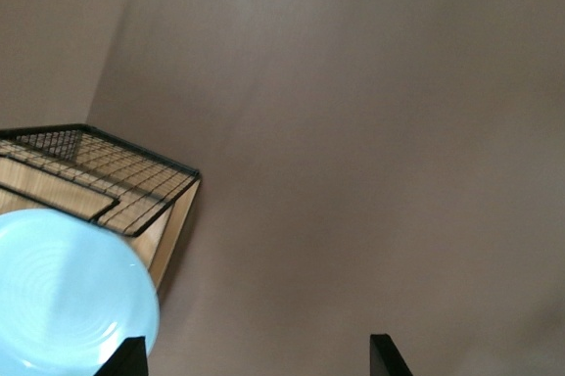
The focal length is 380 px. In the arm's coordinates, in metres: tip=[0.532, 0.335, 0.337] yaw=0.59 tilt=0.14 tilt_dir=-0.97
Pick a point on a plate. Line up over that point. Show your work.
Plate: at (60, 290)
Going straight down, the gripper lands at: (271, 181)
Error right in the picture ≈ -0.191 m
Error up in the picture ≈ -0.062 m
Picture right, in the arm's axes = (cos(yaw), sin(yaw)) = (cos(0.59), sin(0.59)) = (0.831, 0.556)
Picture up, in the arm's axes = (-sin(yaw), cos(yaw)) = (-0.556, 0.831)
Move = error right × picture right + error up × picture up = -0.191 × (0.831, 0.556) + (-0.062) × (-0.556, 0.831) = (-0.124, -0.158) m
Goal = tip + move = (0.532, 0.335) + (-0.124, -0.158) = (0.408, 0.177) m
Length of the move = √((-0.124)² + (-0.158)²) = 0.201 m
Already lined up (within 0.02 m)? 0.201 ≥ 0.02, so no
